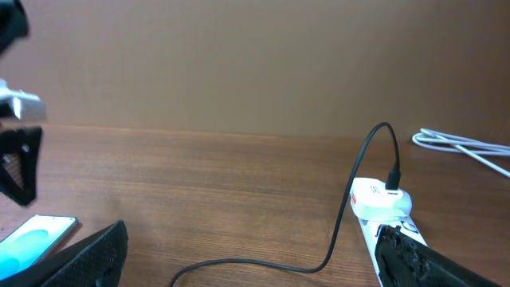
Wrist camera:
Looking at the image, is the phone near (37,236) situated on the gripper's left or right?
left

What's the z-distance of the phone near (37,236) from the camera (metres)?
roughly 0.325 m

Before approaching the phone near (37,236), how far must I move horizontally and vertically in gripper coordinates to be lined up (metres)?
0.273 m left, 0.171 m down

